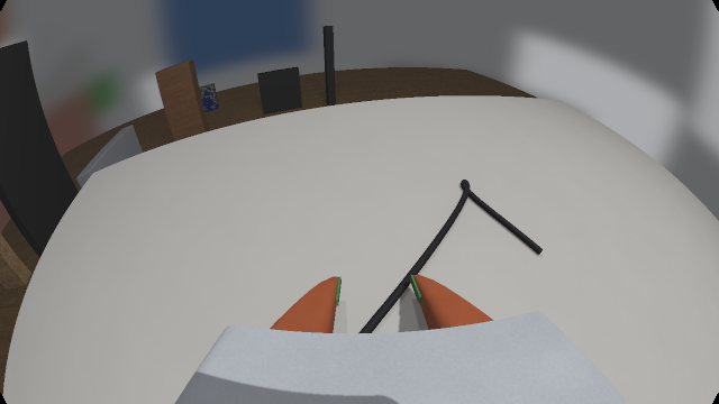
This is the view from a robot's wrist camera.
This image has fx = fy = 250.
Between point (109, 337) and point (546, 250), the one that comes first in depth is point (109, 337).
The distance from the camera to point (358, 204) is 0.231 m.
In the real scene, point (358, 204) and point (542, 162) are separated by 0.289 m, point to point.
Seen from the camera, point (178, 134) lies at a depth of 1.292 m.
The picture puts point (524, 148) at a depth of 0.336 m.
